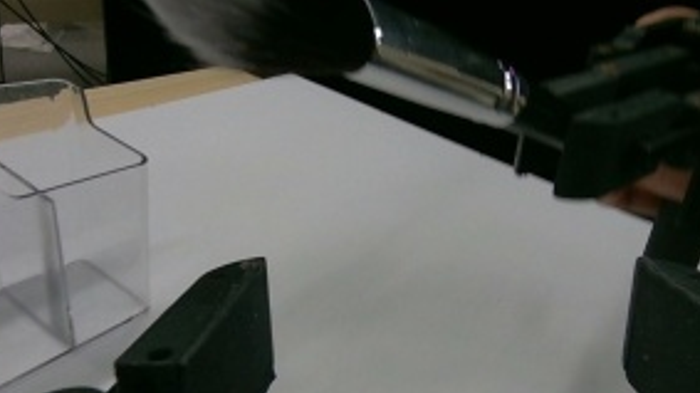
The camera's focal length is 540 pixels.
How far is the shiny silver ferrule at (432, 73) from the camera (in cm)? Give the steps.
Physical size ≈ 1.4 cm
Endpoints: (419, 102), (449, 37)
Size in pixels = √((449 - 419)² + (102 - 37)²) = 72 px
Distance from the camera = focal length · physical size / size in pixels = 540 · 1.4 / 72 = 10.5 cm
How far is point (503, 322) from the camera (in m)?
0.344
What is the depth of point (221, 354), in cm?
7.7
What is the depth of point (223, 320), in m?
0.077
